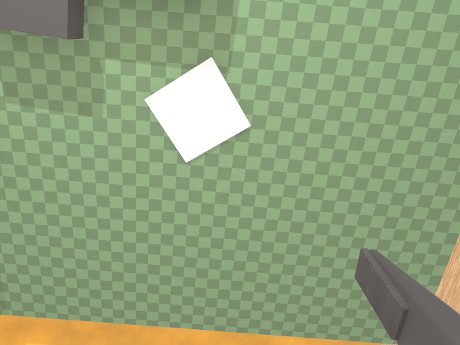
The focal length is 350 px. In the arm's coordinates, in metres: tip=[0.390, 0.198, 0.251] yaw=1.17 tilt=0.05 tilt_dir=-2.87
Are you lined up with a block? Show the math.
Block: at (28, 15)
Going straight down, the gripper lands at: (201, 88)
Error right in the image ≈ -0.158 m
Error up in the image ≈ 0.073 m
Image right, in the arm's axes = (cos(yaw), sin(yaw)) = (cos(1.17), sin(1.17)) = (0.390, 0.921)
Image up, in the arm's axes = (-sin(yaw), cos(yaw)) = (-0.921, 0.390)
Move = error right × image right + error up × image up = -0.158 × (0.390, 0.921) + 0.073 × (-0.921, 0.390) = (-0.129, -0.117) m
Target = tip + move = (0.390, 0.198) + (-0.129, -0.117) = (0.261, 0.081) m
Length of the move = √((-0.129)² + (-0.117)²) = 0.174 m
Lined up (within 0.02 m)? 0.174 ≥ 0.02, so no
